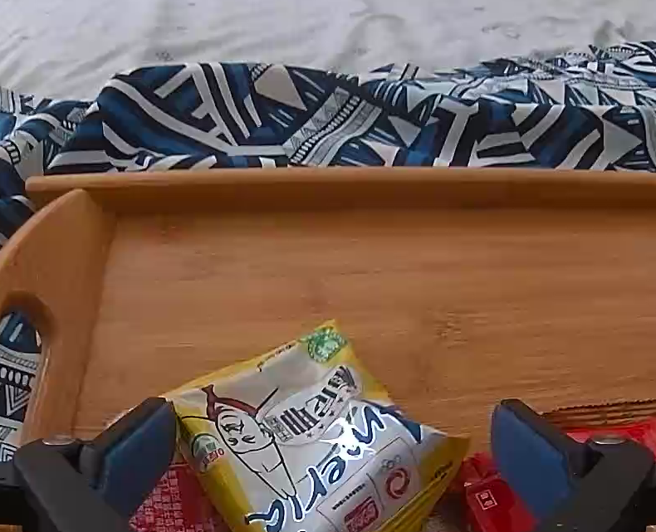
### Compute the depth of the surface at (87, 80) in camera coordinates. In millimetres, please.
397

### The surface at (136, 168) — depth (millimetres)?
302

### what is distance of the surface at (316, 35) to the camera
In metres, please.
0.477

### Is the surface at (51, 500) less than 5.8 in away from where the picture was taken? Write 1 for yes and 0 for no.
1

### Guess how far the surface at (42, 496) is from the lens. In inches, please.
3.0

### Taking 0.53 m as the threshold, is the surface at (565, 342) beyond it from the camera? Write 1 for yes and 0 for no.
0

